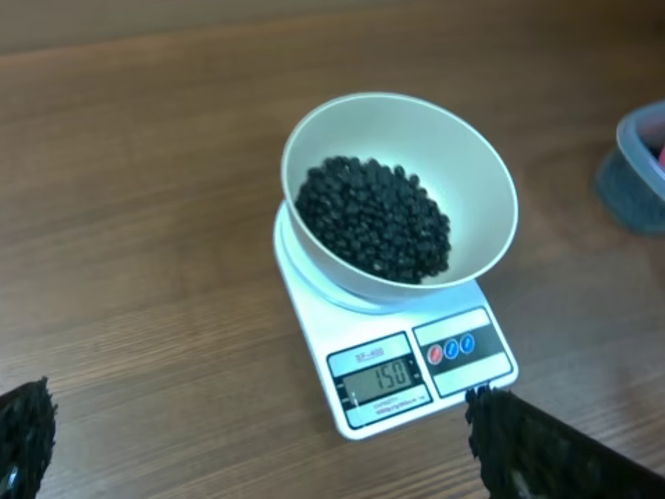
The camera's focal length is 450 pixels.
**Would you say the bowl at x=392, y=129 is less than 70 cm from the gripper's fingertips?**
yes

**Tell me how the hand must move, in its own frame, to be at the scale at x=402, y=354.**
9.8 cm right, 14.8 cm down, 20.0 cm forward

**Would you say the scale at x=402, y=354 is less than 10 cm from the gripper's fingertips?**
no

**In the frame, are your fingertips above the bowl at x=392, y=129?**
no

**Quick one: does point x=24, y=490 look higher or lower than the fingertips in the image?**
lower

